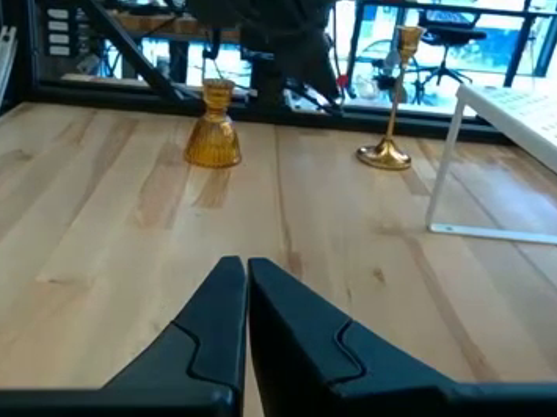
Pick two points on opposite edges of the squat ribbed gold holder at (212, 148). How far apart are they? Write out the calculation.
Physical span ≈ 9.9 cm
Opposite edges: (212, 79), (212, 166)
Span in pixels = 166 − 79 = 87 px
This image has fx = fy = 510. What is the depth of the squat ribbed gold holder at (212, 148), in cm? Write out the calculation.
Distance from the camera = focal length × physical span / span in pixels = 510 × 9.9 / 87 = 58.0 cm
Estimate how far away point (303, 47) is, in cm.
50.2
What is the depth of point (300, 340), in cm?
7.0
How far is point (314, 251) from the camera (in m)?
0.43
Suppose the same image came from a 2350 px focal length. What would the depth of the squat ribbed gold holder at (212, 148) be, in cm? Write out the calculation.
Distance from the camera = focal length × physical span / span in pixels = 2350 × 9.9 / 87 = 267.4 cm
